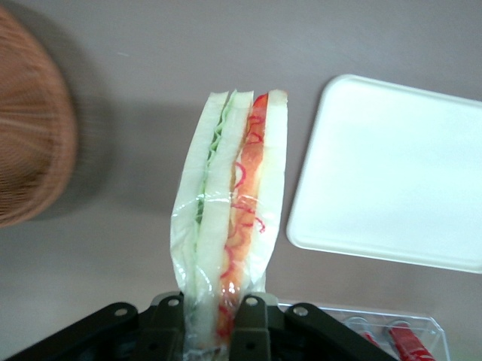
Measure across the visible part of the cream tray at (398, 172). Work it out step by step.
Real span ≈ 27.6 cm
Edge pixels: (382, 260), (408, 86)
Span in the image = √((408 - 382)² + (260 - 86)²) = 176 px
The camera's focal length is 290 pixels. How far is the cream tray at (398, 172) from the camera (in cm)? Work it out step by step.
Distance from the camera = focal length × real span / span in the image = 290 × 27.6 / 176 = 45.5 cm
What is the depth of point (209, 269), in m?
0.122
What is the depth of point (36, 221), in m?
0.447
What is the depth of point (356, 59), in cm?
38.1
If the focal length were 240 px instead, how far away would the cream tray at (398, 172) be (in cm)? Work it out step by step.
Distance from the camera = focal length × real span / span in the image = 240 × 27.6 / 176 = 37.6 cm
